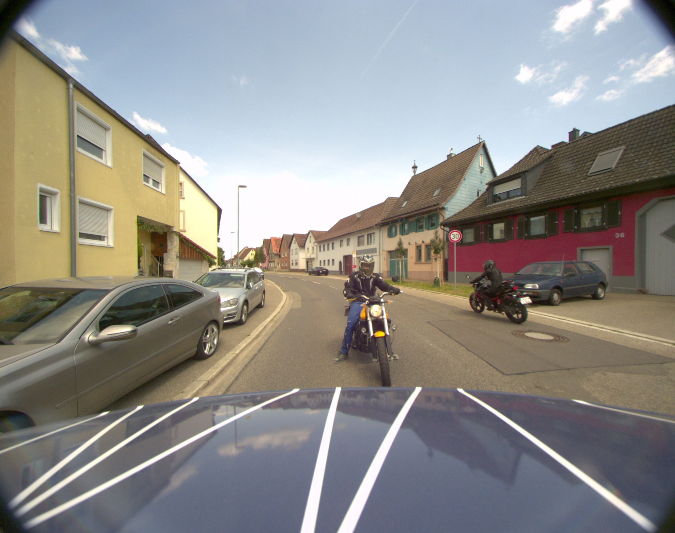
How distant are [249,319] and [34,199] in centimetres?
599

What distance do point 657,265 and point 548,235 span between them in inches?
147

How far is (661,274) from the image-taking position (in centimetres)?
906

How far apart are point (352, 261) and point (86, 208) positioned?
27750 mm

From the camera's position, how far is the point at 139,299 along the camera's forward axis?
2.92m

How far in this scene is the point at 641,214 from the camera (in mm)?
9361

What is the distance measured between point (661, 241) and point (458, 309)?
8567 millimetres

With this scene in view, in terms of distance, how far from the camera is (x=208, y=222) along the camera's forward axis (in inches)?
854

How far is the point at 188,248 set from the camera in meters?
13.9

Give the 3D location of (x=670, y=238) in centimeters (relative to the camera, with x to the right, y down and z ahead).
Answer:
(1240, -113, 886)

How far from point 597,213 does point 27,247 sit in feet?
65.2

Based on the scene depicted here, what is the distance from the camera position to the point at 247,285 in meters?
7.38

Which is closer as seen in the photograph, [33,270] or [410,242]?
[33,270]

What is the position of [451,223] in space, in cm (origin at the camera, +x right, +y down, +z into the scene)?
(798, -324, 1678)

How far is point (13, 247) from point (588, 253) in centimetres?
1979

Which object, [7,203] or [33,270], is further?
[33,270]

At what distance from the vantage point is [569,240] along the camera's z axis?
11.4 metres

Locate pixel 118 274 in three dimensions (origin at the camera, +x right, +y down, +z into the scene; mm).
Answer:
(-7851, 176, 8465)

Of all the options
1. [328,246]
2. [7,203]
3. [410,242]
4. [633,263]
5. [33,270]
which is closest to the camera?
[7,203]

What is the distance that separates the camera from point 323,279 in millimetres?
28453

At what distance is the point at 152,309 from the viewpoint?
9.89 ft

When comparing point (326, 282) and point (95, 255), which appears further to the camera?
point (326, 282)

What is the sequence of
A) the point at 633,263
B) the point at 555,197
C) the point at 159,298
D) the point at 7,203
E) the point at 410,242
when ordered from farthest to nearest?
1. the point at 410,242
2. the point at 555,197
3. the point at 633,263
4. the point at 7,203
5. the point at 159,298
